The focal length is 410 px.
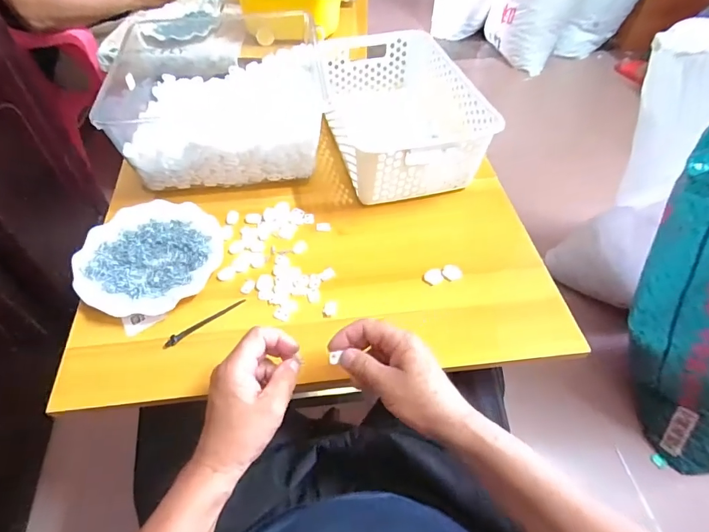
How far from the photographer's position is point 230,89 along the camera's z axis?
0.723m

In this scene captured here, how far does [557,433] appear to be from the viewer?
1096 mm

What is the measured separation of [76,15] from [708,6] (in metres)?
2.030

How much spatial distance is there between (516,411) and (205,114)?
3.549ft

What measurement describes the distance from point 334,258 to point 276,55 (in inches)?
16.23

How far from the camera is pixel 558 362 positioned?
1.080 meters

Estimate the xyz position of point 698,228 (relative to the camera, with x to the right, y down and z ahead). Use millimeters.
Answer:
(517, -58, 663)

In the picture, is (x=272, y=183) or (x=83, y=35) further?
(x=83, y=35)

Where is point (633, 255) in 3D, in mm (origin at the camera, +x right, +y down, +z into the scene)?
(612, -24, 960)

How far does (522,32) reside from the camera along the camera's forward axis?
178.2 cm

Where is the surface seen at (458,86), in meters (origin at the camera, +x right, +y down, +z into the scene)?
(0.153, -0.269, 0.631)

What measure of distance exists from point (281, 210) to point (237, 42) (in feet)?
1.794

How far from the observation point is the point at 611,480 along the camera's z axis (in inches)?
39.26

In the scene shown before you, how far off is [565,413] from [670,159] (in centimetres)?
62.5

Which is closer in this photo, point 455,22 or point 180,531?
point 180,531

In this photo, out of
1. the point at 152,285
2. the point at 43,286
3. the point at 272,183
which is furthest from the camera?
the point at 43,286

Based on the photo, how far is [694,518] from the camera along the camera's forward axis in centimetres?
129.8

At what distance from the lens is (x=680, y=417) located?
33.37 inches

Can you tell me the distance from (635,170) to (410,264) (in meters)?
0.760

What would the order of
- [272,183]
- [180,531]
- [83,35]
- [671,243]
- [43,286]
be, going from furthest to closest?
[83,35] > [43,286] > [671,243] > [272,183] > [180,531]

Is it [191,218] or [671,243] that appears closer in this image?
[191,218]

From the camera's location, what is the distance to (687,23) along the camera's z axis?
2.756 ft

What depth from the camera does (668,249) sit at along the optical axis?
73.7cm
